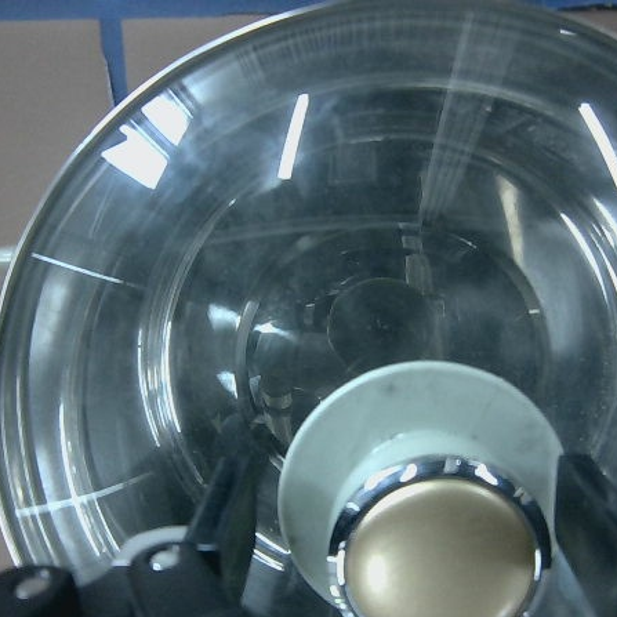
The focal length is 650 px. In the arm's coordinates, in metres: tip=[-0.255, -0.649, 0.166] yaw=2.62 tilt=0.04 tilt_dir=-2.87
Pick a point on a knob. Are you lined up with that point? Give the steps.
Knob: pixel (441, 558)
Going straight down, the gripper lands at: (405, 485)
Error right in the image ≈ 0.004 m
Error up in the image ≈ 0.001 m
Image right, in the arm's axes = (cos(yaw), sin(yaw)) = (cos(2.62), sin(2.62)) = (-0.867, 0.498)
Image up, in the arm's axes = (-sin(yaw), cos(yaw)) = (-0.498, -0.867)
Move = error right · image right + error up · image up = 0.004 · (-0.867, 0.498) + 0.001 · (-0.498, -0.867) = (-0.004, 0.001) m
Target = tip + move = (-0.255, -0.649) + (-0.004, 0.001) = (-0.259, -0.648) m
Length of the move = √((-0.004)² + 0.001²) = 0.004 m
Lined up (within 0.02 m)? 0.004 < 0.02, so yes
